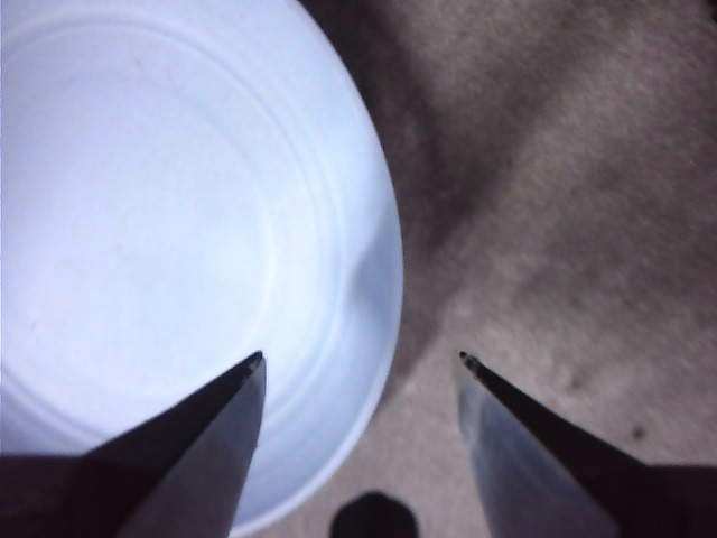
Operator: how far away is the plate located at (168, 225) from the camera in this shot
Robot: 169 millimeters
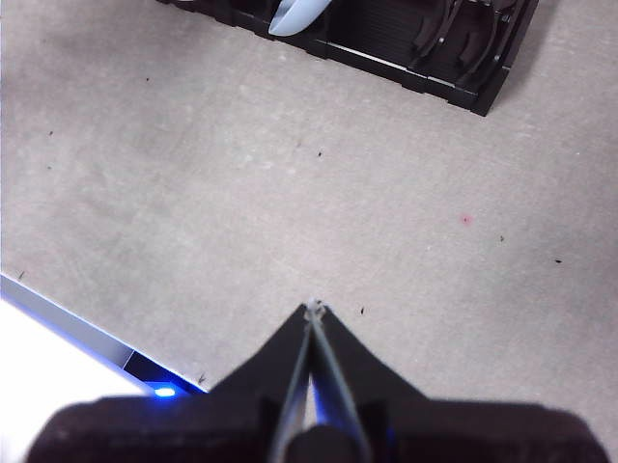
Operator: how far away is the rack located at (425, 49) from the camera in this shot
Robot: 439 millimeters
